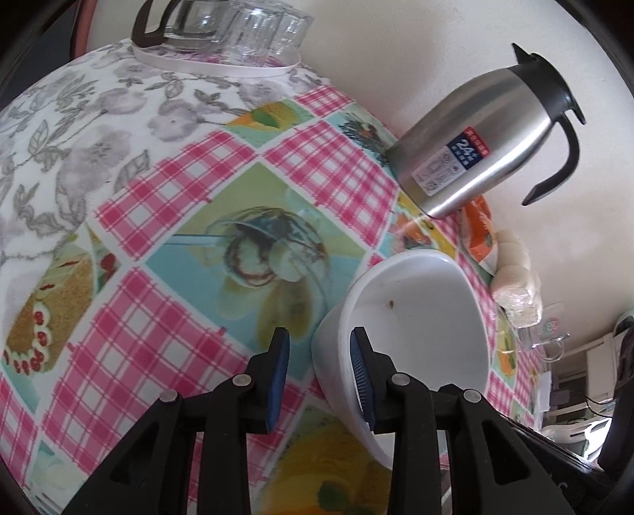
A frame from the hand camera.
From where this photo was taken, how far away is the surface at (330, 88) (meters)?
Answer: 0.295 m
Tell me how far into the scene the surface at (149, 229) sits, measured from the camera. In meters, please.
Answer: 0.119 m
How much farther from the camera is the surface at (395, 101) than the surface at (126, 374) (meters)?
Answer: 0.232 m
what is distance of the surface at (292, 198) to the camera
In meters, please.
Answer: 0.180 m
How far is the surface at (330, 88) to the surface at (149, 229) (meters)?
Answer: 0.335 m
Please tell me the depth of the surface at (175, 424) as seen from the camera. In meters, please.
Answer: 0.052 m
